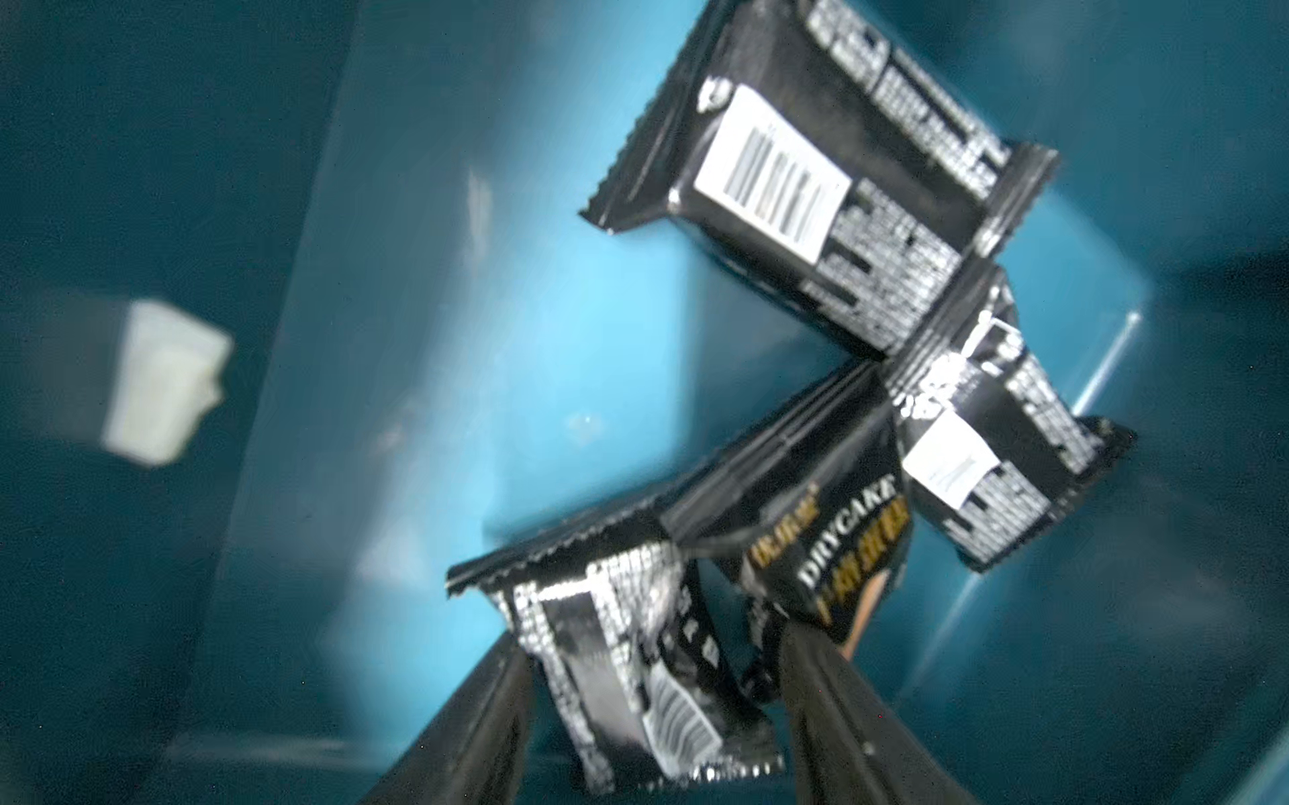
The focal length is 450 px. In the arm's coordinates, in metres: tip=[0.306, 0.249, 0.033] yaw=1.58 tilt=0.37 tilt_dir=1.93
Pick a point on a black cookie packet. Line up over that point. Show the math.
Black cookie packet: at (627, 669)
Where the gripper would land: (650, 657)
Gap right in the image ≈ -0.007 m
Gap up in the image ≈ 0.004 m
Image right, in the arm's axes = (cos(yaw), sin(yaw)) = (cos(1.58), sin(1.58)) = (-0.009, 1.000)
Image up, in the arm's axes = (-sin(yaw), cos(yaw)) = (-1.000, -0.009)
Move = gap right × image right + gap up × image up = -0.007 × (-0.009, 1.000) + 0.004 × (-1.000, -0.009) = (-0.004, -0.007) m
Goal = tip + move = (0.306, 0.249) + (-0.004, -0.007) = (0.302, 0.242) m
Distance to move = √((-0.004)² + (-0.007)²) = 0.008 m
Lined up before the move (within 0.02 m)? 0.008 < 0.02, so yes
